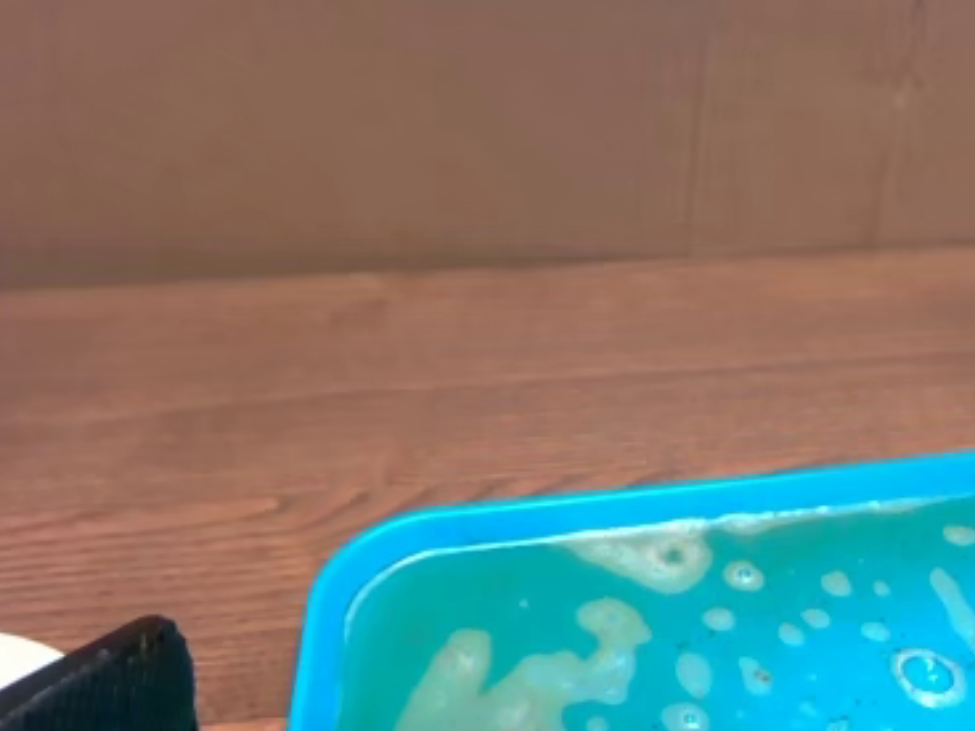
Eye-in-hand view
**Question for the scene: gripper goes 20 cm ahead in its facing direction — is the tray at (729,671) still beyond it? Write 1 for yes and 0 for no.**
0

**How much lateral travel brings the tool tip in line with the tray at (729,671), in centimeters?**
4.3 cm right.

**From the camera's perspective on the wrist, up or down to point at the tray at (729,671)?**
Down.

